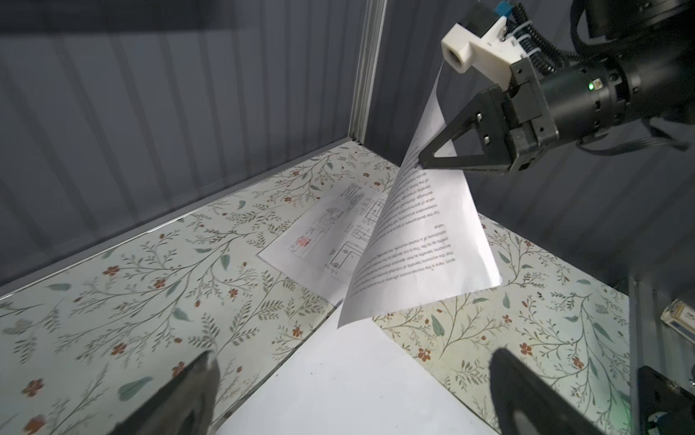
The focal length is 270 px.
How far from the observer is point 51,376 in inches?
12.65

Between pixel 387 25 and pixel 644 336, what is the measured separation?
77.9 centimetres

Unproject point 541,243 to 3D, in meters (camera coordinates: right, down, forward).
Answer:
(0.461, 0.057, 0.640)

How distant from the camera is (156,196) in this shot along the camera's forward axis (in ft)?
1.667

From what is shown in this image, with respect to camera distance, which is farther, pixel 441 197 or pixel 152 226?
pixel 152 226

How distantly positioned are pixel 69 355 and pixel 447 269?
44.3 centimetres

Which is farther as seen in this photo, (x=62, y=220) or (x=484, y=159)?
(x=62, y=220)

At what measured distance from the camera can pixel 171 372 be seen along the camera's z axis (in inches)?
13.32

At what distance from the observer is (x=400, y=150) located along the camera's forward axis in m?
0.795

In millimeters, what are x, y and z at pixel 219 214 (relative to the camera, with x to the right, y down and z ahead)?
(-243, -6, 529)

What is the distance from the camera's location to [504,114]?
0.756 ft

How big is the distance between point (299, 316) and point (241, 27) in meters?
0.459

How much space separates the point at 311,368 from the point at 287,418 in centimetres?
5.5

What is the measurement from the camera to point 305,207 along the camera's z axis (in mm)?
576

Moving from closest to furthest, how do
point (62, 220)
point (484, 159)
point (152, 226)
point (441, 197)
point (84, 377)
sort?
1. point (484, 159)
2. point (441, 197)
3. point (84, 377)
4. point (62, 220)
5. point (152, 226)

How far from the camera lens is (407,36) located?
647 mm

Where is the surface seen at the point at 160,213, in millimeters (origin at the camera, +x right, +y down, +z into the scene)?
(-355, -8, 532)

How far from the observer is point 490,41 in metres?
0.243

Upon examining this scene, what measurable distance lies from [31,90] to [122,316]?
0.277 m

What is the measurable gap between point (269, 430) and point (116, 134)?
43.5 cm

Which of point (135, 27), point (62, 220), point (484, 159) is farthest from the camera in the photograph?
point (62, 220)

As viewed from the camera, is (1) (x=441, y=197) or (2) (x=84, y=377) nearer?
(1) (x=441, y=197)

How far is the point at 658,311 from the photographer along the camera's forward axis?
19.56 inches
